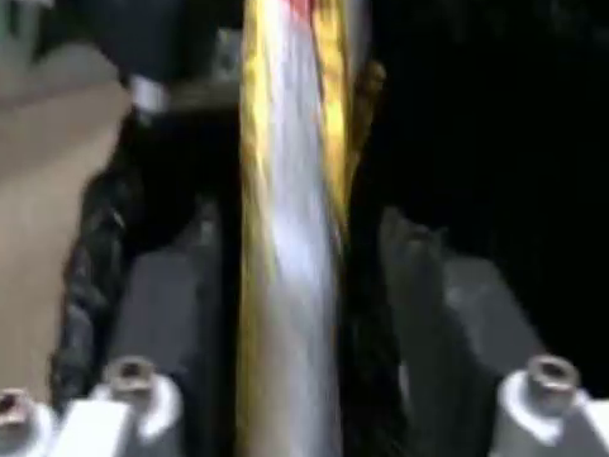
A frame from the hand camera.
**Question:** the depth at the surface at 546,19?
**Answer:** 22.4 centimetres

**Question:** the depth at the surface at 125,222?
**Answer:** 18.8 centimetres

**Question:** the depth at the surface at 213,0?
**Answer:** 16.3 centimetres

